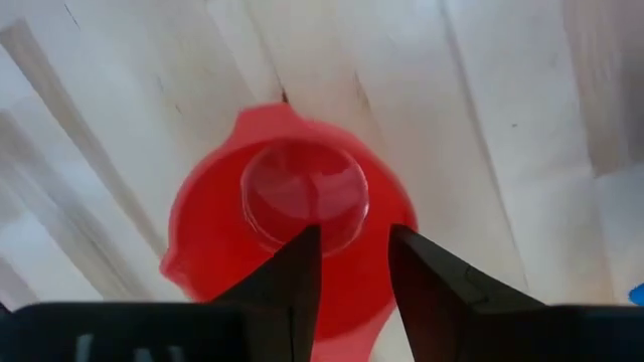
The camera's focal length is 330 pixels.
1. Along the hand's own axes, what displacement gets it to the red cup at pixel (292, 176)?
Left 0.026 m, then up 0.008 m, then forward 0.041 m
